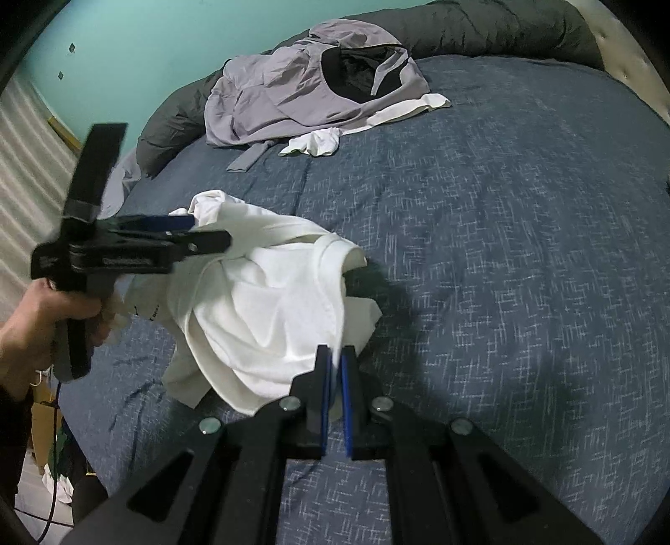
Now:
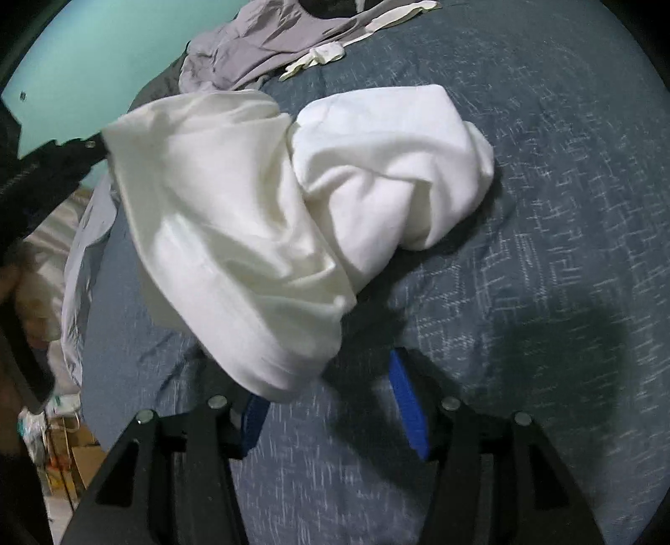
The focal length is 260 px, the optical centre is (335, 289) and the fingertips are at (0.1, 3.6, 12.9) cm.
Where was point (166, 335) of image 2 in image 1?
[141, 356]
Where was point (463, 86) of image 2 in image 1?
[403, 237]
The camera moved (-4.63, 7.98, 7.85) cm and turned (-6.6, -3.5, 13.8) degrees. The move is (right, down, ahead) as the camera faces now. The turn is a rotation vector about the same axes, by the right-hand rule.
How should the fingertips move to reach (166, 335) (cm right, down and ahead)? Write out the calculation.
In image 1: (141, 356)
Lens distortion: too large to triangulate
Estimated depth: about 27.8 cm
Right of the camera: about -21.8 cm
Down from the camera: about 5.9 cm
From the fingertips = (right, down, depth) - fingertips = (-21.8, 5.9, 27.8) - (0.1, 3.6, 12.9) = (-21.9, 2.3, 14.9) cm
Would the fingertips close on that exact spot? no
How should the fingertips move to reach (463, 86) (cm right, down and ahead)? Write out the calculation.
In image 1: (403, 237)
Lens distortion: too large to triangulate
Estimated depth: about 14.6 cm
Right of the camera: about 10.7 cm
Down from the camera: about -17.1 cm
From the fingertips = (right, down, depth) - fingertips = (10.7, -17.1, 14.6) - (0.1, 3.6, 12.9) = (10.6, -20.7, 1.7) cm
Would the fingertips close on that exact spot? no
